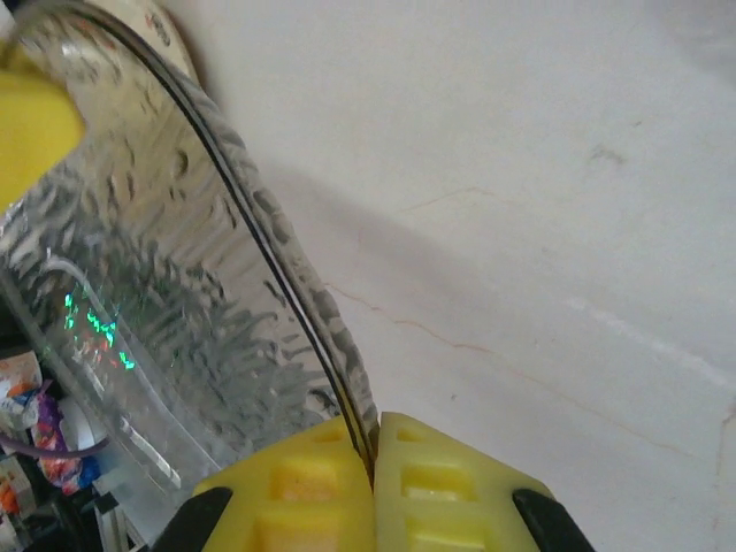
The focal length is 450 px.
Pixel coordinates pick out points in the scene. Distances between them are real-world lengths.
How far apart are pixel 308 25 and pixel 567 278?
14.6cm

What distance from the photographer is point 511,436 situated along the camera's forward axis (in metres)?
0.187

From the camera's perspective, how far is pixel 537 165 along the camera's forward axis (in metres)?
0.147

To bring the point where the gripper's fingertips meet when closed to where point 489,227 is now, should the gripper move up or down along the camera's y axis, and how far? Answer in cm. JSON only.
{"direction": "up", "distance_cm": 5.2}

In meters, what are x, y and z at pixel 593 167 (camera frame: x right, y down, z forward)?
(0.070, -0.033, 0.137)

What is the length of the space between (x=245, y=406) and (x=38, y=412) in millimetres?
652

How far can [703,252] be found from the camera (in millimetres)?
126

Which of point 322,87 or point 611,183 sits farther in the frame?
point 322,87

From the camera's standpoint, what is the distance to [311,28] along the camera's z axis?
0.189 m

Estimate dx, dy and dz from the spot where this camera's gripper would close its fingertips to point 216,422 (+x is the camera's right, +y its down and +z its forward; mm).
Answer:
(-50, 14, 52)

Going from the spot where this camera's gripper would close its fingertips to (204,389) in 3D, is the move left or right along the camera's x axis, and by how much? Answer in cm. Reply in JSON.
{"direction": "left", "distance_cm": 5.2}

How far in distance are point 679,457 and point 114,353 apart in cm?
20.0

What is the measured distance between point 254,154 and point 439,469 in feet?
0.670

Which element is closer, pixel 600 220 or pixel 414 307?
pixel 600 220

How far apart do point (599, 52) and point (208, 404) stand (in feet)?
0.516

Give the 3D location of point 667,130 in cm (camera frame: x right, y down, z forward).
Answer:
(8.3, -4.0, 12.2)

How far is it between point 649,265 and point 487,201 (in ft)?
0.181

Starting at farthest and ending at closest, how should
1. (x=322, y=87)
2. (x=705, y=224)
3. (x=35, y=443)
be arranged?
(x=35, y=443) → (x=322, y=87) → (x=705, y=224)

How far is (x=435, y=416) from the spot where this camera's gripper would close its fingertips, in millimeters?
125

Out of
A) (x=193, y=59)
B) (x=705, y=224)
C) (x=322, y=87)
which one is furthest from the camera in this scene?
(x=193, y=59)

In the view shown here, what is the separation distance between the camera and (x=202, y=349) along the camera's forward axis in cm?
13.3

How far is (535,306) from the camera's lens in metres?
0.163

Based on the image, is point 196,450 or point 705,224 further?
point 196,450

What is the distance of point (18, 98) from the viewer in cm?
10.7

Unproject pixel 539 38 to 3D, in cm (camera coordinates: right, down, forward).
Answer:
(5.3, -7.2, 13.6)

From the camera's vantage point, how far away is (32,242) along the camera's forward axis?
0.164 metres

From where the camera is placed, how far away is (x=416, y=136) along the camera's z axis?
6.80 inches
